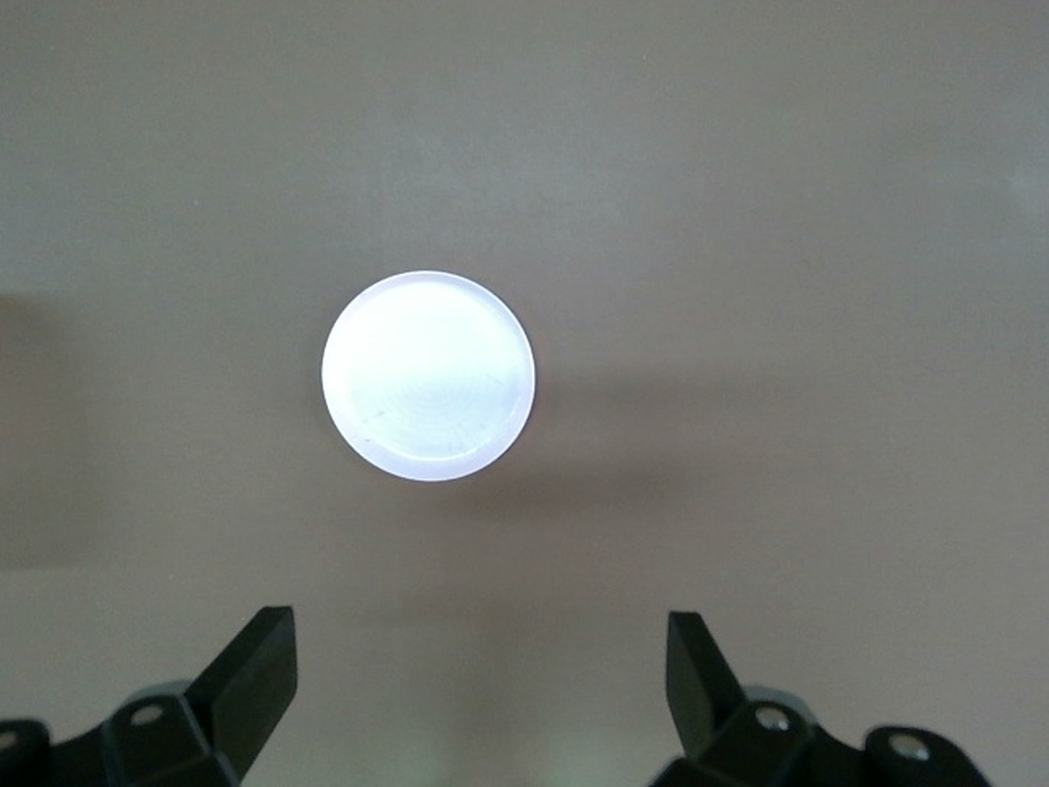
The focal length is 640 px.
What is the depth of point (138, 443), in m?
0.574
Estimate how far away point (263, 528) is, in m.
0.588
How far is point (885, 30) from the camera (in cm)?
51.4
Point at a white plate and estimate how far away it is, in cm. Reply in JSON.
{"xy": [428, 374], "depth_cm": 55.8}
